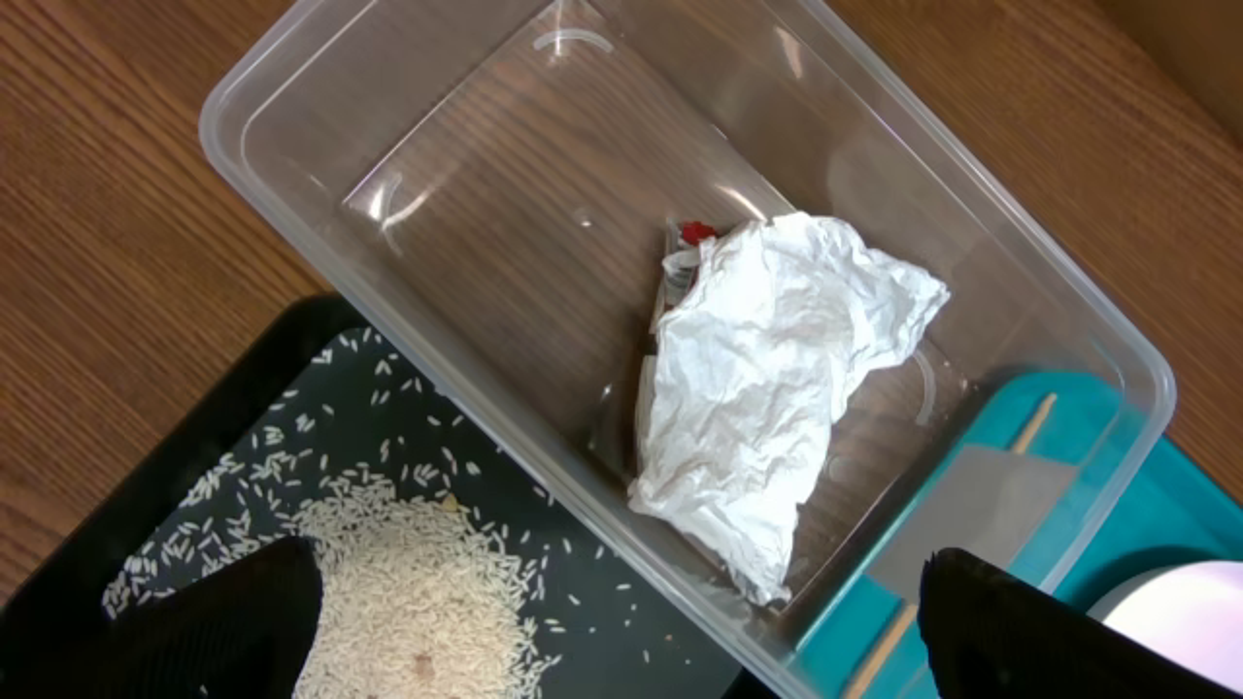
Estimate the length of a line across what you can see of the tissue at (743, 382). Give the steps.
Real span: about 7.9 cm
Edge pixels: (657, 337), (830, 428)
Apparent span = sqrt((830 - 657)^2 + (428 - 337)^2) = 195 px
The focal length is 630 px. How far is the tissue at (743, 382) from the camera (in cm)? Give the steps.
Depth = focal length * real span / apparent span = 630 * 7.9 / 195 = 25.5 cm
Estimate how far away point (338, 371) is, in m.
0.28
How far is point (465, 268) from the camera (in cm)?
29.7
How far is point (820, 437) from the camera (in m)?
0.25
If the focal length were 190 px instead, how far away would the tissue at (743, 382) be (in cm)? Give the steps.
Depth = focal length * real span / apparent span = 190 * 7.9 / 195 = 7.7 cm
